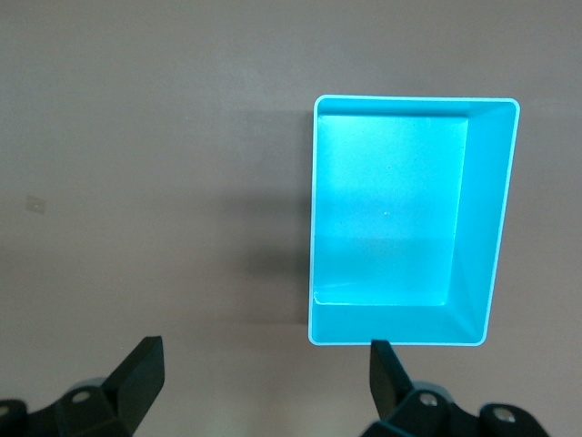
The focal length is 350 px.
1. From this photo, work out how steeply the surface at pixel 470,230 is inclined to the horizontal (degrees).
87
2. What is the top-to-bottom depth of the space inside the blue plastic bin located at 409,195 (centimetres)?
9.9
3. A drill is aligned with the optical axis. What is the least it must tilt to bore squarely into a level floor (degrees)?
12
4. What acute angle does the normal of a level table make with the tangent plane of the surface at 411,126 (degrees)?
90
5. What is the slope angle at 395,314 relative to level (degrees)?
87
